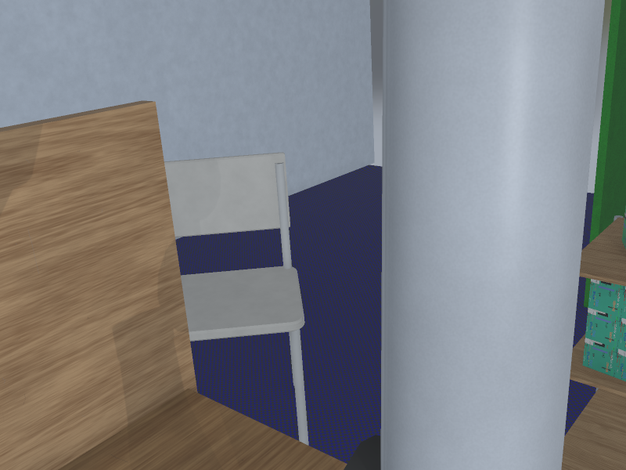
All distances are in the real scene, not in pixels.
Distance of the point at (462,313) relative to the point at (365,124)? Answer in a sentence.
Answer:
distance from the point at (365,124) to the point at (462,313) is roughly 16.5 feet
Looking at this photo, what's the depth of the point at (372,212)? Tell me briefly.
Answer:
The point at (372,212) is at a depth of 13.5 feet.
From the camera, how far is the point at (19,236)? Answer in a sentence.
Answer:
In camera coordinates, the point at (19,236) has a depth of 1.8 feet.
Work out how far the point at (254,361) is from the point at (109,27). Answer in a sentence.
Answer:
A string stretched from the point at (254,361) to the point at (109,27) would measure 6.3 feet.
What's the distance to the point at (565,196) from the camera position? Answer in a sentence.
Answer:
The camera sees the point at (565,196) at a depth of 0.6 feet.
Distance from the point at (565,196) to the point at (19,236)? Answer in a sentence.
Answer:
The real-world distance between the point at (19,236) and the point at (565,196) is approximately 1.6 feet.
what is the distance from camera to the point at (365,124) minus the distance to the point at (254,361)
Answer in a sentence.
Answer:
Subtracting the depth of the point at (254,361) from that of the point at (365,124) gives 8.6 feet.
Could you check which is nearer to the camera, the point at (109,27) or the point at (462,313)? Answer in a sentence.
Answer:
For the point at (109,27) versus the point at (462,313), closer to the camera is the point at (462,313).
